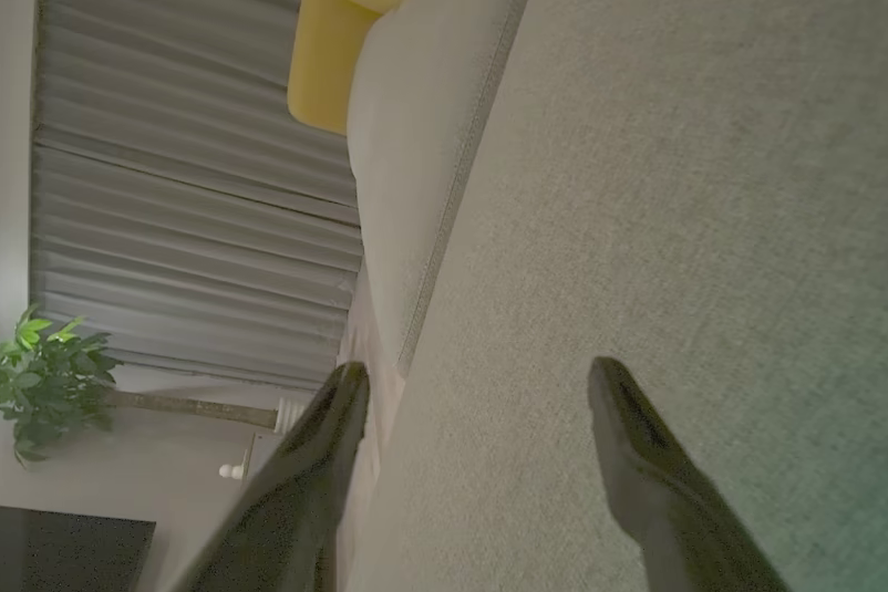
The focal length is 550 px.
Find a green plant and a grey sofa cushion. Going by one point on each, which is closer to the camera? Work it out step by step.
Green plant: at (44, 374), depth ≈ 289.2 cm
Grey sofa cushion: at (439, 42), depth ≈ 67.7 cm
Compare the depths: 67.7 < 289.2
Closer: grey sofa cushion
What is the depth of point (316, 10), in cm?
244.9
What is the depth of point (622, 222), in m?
0.183
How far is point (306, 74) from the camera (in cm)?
265.6
